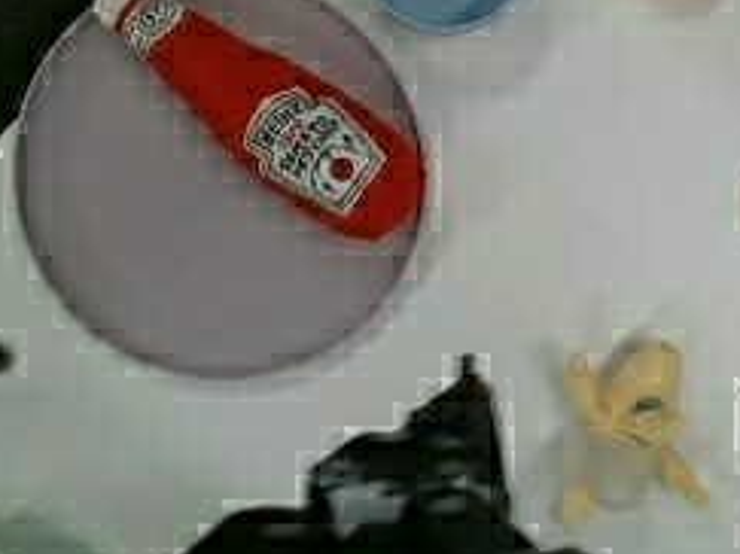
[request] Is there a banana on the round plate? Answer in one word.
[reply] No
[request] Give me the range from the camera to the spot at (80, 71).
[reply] About 60.3 centimetres from the camera.
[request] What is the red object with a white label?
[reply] A Heinz ketchup bottle
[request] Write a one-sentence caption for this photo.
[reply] A wrist camera looks down on a white surface holding a round plate, a red item and a small yellow toy.
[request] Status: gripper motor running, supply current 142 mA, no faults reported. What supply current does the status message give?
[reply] The status message gives a supply current of 142 mA.
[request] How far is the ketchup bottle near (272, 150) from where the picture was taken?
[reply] I'd estimate 54.6 centimetres.
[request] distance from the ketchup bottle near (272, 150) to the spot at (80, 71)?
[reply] Looks like 14.8 centimetres.
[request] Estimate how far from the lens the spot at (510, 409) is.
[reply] Maybe 59.1 centimetres.
